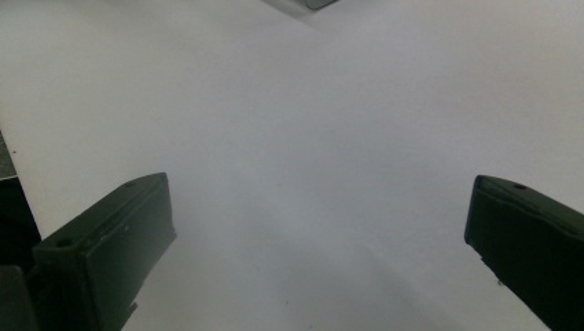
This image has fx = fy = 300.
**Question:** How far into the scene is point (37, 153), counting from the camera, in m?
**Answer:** 0.175 m

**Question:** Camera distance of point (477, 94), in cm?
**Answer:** 19.6 cm

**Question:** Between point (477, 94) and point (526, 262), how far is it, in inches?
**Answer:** 6.2 in

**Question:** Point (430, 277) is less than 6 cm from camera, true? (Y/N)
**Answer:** N

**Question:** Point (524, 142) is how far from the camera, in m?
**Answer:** 0.172 m

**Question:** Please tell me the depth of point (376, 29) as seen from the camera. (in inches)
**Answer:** 9.4 in

